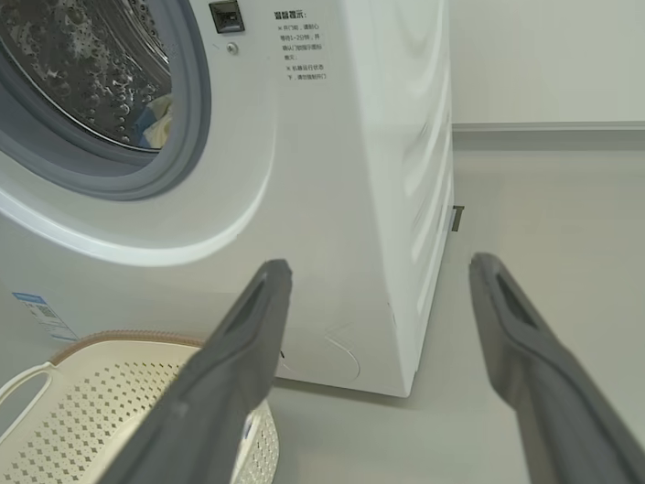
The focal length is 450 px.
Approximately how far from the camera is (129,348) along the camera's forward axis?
1.933 feet

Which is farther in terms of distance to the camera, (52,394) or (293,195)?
(52,394)

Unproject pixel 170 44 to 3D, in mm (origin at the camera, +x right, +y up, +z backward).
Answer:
(-113, 149, -349)

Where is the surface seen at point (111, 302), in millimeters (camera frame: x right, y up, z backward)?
(-267, -76, -625)

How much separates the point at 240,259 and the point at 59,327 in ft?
1.353

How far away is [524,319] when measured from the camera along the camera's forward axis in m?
0.089

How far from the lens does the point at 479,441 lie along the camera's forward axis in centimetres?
51.6

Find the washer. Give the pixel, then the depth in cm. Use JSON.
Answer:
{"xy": [365, 158], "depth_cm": 34.3}

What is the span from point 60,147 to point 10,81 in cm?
9.3

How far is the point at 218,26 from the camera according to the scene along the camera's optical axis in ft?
1.084

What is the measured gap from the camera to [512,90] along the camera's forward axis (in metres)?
0.859

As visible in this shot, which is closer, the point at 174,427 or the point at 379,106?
the point at 174,427

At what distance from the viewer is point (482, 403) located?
21.61 inches

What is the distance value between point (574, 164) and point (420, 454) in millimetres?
679

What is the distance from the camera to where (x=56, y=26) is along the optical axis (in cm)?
58.4

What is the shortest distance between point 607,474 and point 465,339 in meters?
0.594

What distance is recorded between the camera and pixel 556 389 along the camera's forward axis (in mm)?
74

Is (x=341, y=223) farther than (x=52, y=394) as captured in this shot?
No
